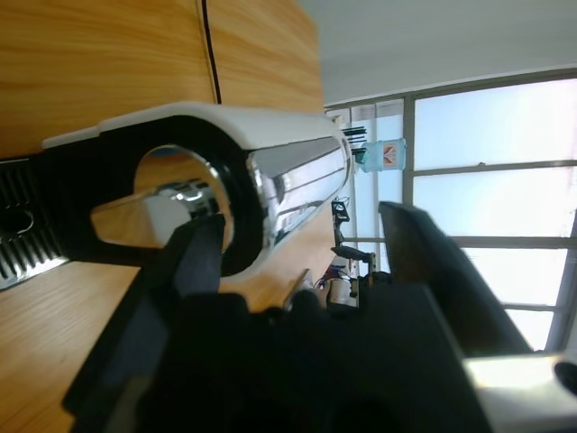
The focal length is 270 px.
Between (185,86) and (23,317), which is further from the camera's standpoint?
(185,86)

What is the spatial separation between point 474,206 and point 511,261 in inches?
20.99

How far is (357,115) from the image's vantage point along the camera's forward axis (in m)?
2.041

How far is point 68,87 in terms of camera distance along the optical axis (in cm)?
23.3

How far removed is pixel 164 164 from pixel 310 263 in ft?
2.426

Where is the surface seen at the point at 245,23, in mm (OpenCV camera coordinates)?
(-89, -383, 485)

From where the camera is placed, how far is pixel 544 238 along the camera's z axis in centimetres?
190.7

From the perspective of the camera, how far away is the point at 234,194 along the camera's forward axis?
5.24 inches

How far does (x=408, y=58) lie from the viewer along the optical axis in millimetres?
1580

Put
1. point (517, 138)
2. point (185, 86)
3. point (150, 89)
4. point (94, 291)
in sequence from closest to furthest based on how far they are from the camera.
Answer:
point (94, 291), point (150, 89), point (185, 86), point (517, 138)

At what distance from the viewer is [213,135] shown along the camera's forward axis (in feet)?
0.421

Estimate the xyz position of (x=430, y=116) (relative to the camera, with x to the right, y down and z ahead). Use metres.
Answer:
(0.957, -0.825, 1.882)

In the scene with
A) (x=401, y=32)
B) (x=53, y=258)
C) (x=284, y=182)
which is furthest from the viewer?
(x=401, y=32)

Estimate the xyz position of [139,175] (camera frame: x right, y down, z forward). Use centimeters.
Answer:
(-8.7, -3.3, 15.0)

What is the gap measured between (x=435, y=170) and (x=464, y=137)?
0.919ft

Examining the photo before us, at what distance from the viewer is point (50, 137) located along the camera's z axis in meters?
0.223

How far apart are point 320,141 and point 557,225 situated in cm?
244.9

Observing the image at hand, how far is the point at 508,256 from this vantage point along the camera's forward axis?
203.9 centimetres

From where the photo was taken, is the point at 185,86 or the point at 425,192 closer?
the point at 185,86

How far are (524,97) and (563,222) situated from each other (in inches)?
35.36

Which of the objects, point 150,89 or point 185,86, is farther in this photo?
point 185,86

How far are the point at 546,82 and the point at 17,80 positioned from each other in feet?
7.857

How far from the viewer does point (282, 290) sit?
0.660 meters
